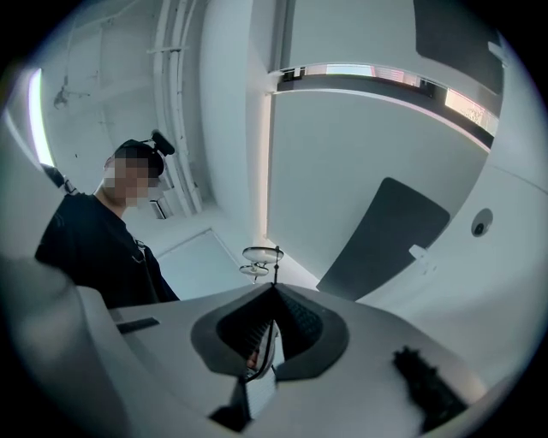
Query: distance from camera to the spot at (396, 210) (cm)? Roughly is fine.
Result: 31 centimetres.
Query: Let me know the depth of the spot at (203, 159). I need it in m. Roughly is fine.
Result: 1.50 metres.
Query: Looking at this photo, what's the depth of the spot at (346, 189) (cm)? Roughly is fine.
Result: 58 centimetres.
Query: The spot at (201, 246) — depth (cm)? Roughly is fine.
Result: 135 centimetres.
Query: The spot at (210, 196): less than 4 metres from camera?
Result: Yes.
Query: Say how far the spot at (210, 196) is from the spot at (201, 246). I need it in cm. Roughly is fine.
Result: 102 centimetres.
